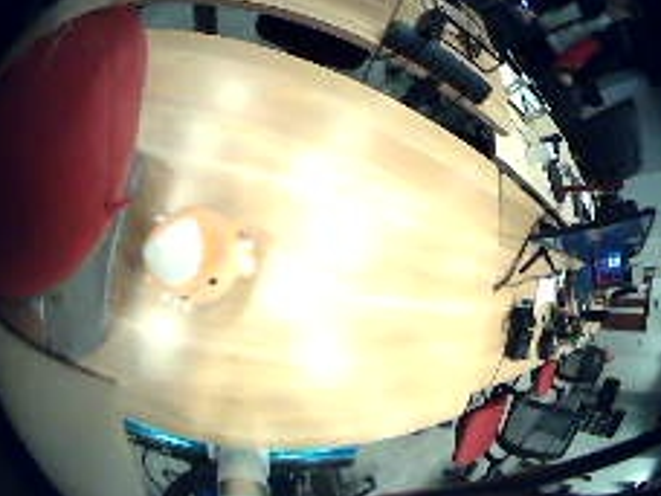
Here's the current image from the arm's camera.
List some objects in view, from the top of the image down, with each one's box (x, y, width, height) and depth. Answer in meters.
1. black office chair: [255, 15, 116, 58], 0.644 m
2. orange and white toy: [142, 206, 113, 99], 0.192 m

